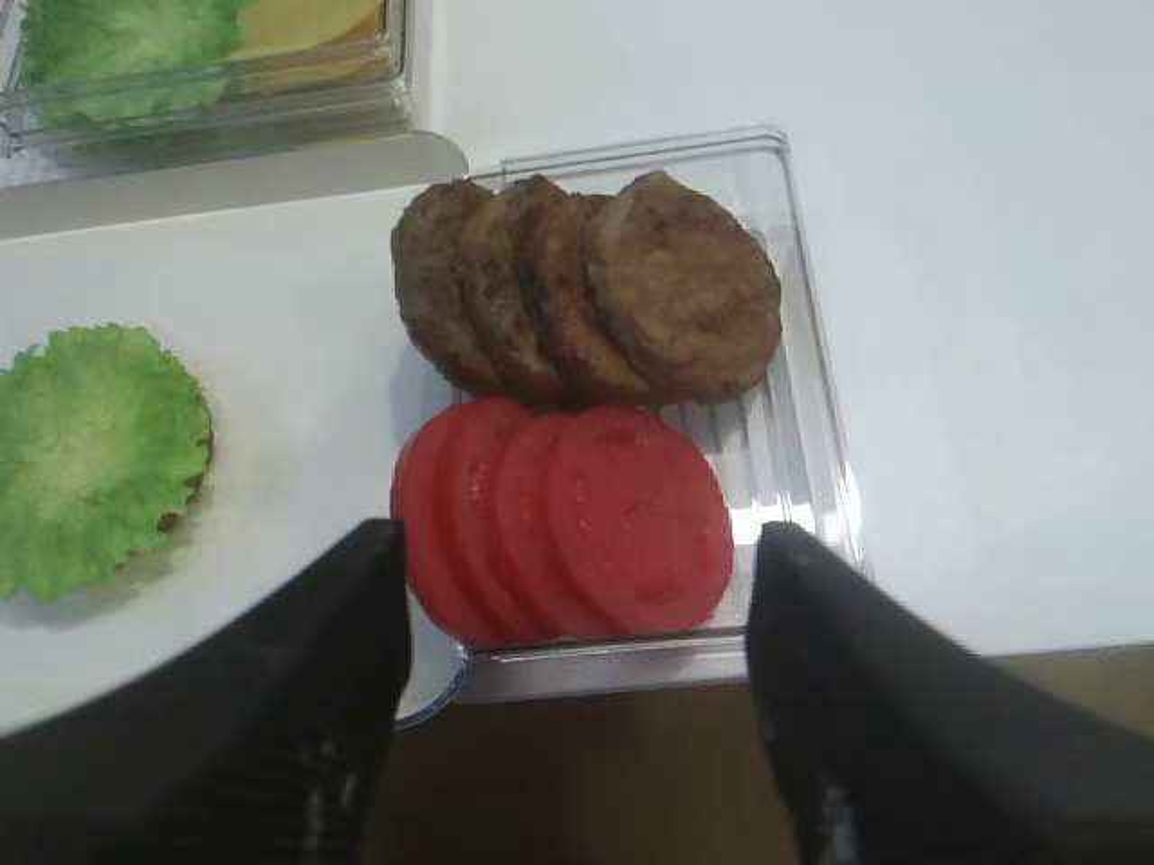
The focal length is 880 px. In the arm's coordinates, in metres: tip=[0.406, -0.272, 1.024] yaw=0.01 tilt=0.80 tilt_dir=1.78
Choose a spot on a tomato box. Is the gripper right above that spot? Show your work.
Tomato box: at (810, 433)
Going straight down, the gripper lands at: (695, 705)
Offset right in the image ≈ 0.050 m
Offset up in the image ≈ 0.100 m
Image right, in the arm's axes = (cos(yaw), sin(yaw)) = (cos(0.01), sin(0.01)) = (1.000, 0.010)
Image up, in the arm's axes = (-sin(yaw), cos(yaw)) = (-0.010, 1.000)
Move = offset right × image right + offset up × image up = 0.050 × (1.000, 0.010) + 0.100 × (-0.010, 1.000) = (0.049, 0.101) m
Target = tip + move = (0.406, -0.272) + (0.049, 0.101) = (0.455, -0.171) m
Length of the move = √(0.049² + 0.101²) = 0.112 m
Lined up (within 0.02 m)? 0.112 ≥ 0.02, so no
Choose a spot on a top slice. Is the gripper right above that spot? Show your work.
Top slice: at (641, 516)
Going straight down, the gripper lands at: (695, 705)
Offset right in the image ≈ -0.012 m
Offset up in the image ≈ 0.059 m
Image right, in the arm's axes = (cos(yaw), sin(yaw)) = (cos(0.01), sin(0.01)) = (1.000, 0.010)
Image up, in the arm's axes = (-sin(yaw), cos(yaw)) = (-0.010, 1.000)
Move = offset right × image right + offset up × image up = -0.012 × (1.000, 0.010) + 0.059 × (-0.010, 1.000) = (-0.013, 0.059) m
Target = tip + move = (0.406, -0.272) + (-0.013, 0.059) = (0.393, -0.213) m
Length of the move = √((-0.013)² + 0.059²) = 0.060 m
Lined up (within 0.02 m)? 0.060 ≥ 0.02, so no
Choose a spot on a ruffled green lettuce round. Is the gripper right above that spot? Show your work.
Ruffled green lettuce round: at (91, 455)
Going straight down, the gripper lands at: (695, 705)
Offset right in the image ≈ -0.232 m
Offset up in the image ≈ 0.093 m
Image right, in the arm's axes = (cos(yaw), sin(yaw)) = (cos(0.01), sin(0.01)) = (1.000, 0.010)
Image up, in the arm's axes = (-sin(yaw), cos(yaw)) = (-0.010, 1.000)
Move = offset right × image right + offset up × image up = -0.232 × (1.000, 0.010) + 0.093 × (-0.010, 1.000) = (-0.233, 0.091) m
Target = tip + move = (0.406, -0.272) + (-0.233, 0.091) = (0.173, -0.181) m
Length of the move = √((-0.233)² + 0.091²) = 0.250 m
Lined up (within 0.02 m)? 0.250 ≥ 0.02, so no
